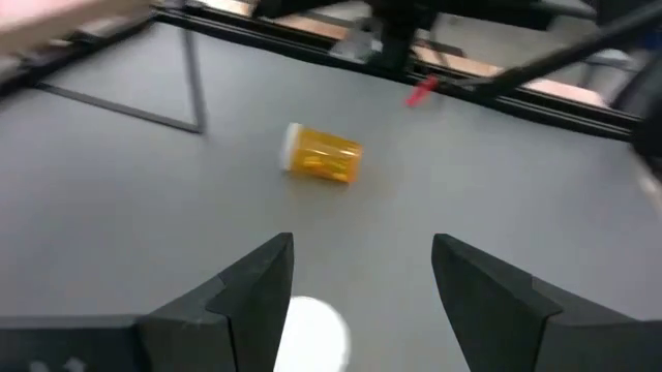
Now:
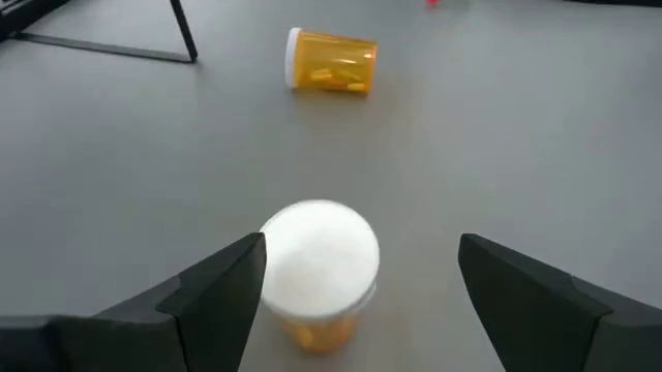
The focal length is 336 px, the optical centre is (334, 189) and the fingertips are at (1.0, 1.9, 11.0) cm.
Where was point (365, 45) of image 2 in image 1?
[353, 146]
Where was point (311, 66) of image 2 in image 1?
[305, 154]
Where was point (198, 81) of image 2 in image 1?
[202, 150]
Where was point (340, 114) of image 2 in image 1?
[325, 198]
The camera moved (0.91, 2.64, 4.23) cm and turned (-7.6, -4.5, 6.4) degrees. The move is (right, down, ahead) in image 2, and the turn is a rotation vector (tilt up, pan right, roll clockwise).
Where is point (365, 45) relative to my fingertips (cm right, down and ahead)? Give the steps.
Same point in image 1: (353, 146)
Lens distortion: small
With the camera's turn undone = (353, 146) rotated by (7.6, 4.5, -6.4) degrees = (373, 96)
Parallax in y = 96 - 45 = 51 px
Pixels from centre = 96 - 189 = -93 px
Depth = (focal length * move down - pixels from centre * move ahead) / parallax = (336 * 2.64 - (-93) * 4.23) / 51 = (887.04 - (-393.39)) / 51 = 1280.43 / 51 = 25.1 cm
Right of the camera = (x - centre x) * depth / focal length = (365 - 334) * 25.1 / 336 = 2.3 cm
Down from the camera = (y - centre y) * depth / focal length = (45 - 189) * 25.1 / 336 = -10.8 cm
Offset = (right, down, depth) - fingertips = (2.3, -10.8, 25.1) - (1.0, 1.9, 11.0) = (1.3, -12.7, 14.1) cm
Between the fingers? no
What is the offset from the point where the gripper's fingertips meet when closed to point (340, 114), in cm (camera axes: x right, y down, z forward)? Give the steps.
Same point in image 1: (325, 198)
Lens distortion: small
With the camera's turn undone = (325, 198) rotated by (7.6, 4.5, -6.4) degrees = (350, 153)
Parallax in y = 153 - 114 = 39 px
Pixels from centre = 153 - 189 = -36 px
Depth = (focal length * move down - pixels from centre * move ahead) / parallax = (336 * 2.64 - (-36) * 4.23) / 39 = (887.04 - (-152.28)) / 39 = 1039.32 / 39 = 26.6 cm
Right of the camera = (x - centre x) * depth / focal length = (340 - 334) * 26.6 / 336 = 0.5 cm
Down from the camera = (y - centre y) * depth / focal length = (114 - 189) * 26.6 / 336 = -5.9 cm
Offset = (right, down, depth) - fingertips = (0.5, -5.9, 26.6) - (1.0, 1.9, 11.0) = (-0.5, -7.8, 15.6) cm
Between the fingers? no
